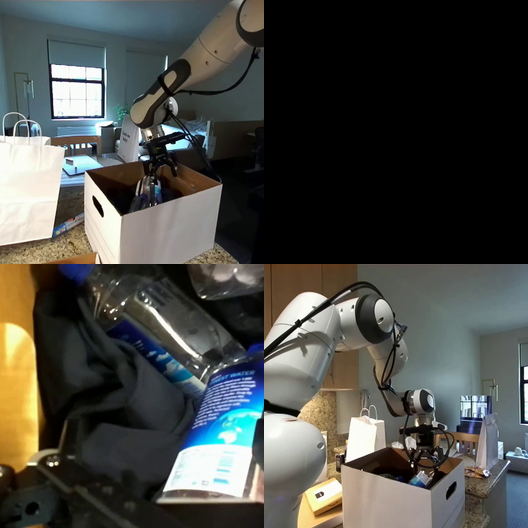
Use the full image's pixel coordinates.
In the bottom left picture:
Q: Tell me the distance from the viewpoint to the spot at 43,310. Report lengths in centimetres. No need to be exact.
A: Around 25 cm.
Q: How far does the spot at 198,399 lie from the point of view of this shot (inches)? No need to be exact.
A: Its depth is about 11 in.
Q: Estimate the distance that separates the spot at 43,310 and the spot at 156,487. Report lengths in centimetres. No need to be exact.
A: That's roughly 16 cm.
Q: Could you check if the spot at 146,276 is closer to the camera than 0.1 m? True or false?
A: false
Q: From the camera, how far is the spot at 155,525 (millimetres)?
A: About 77 mm.
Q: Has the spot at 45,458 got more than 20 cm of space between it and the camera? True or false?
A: false
